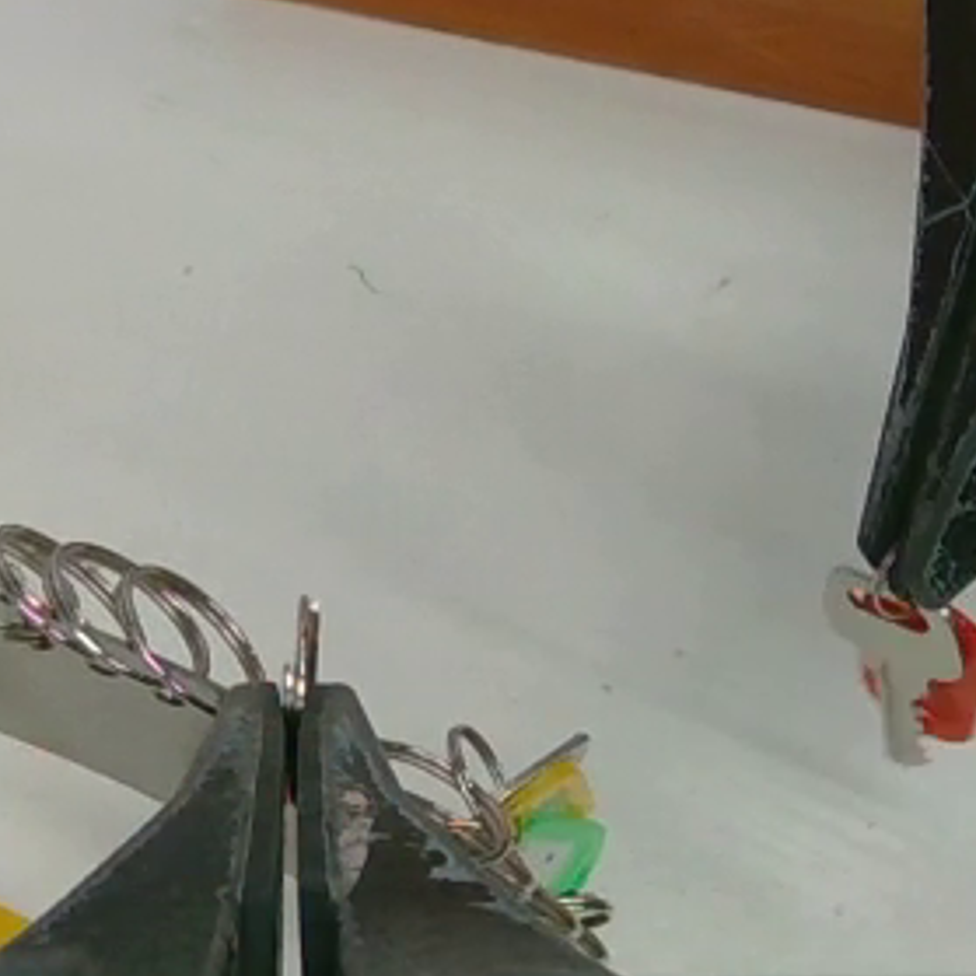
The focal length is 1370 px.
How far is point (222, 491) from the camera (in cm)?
37.6
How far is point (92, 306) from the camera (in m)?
0.44
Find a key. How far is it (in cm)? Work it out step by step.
Pixel: (911, 652)
Opposite edges: (871, 671), (953, 633)
Apparent size = sqrt((953 - 871)^2 + (671 - 633)^2) = 90 px
Actual size ≈ 1.5 cm
Depth = focal length * actual size / apparent size = 1370 * 1.5 / 90 = 22.8 cm
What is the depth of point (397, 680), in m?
0.33
